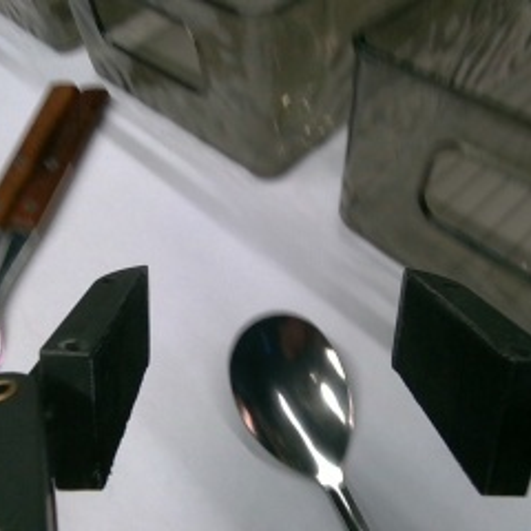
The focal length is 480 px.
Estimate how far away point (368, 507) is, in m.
0.136
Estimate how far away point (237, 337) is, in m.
0.164
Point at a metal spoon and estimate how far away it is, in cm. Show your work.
Position in the image: (295, 392)
Opposite edges: (248, 429), (352, 418)
Span in the image = √((352 − 248)² + (429 − 418)²) = 105 px
Real span ≈ 3.2 cm
Distance = focal length × real span ÷ span in the image = 480 × 3.2 ÷ 105 = 14.6 cm
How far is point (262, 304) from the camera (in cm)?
18.0
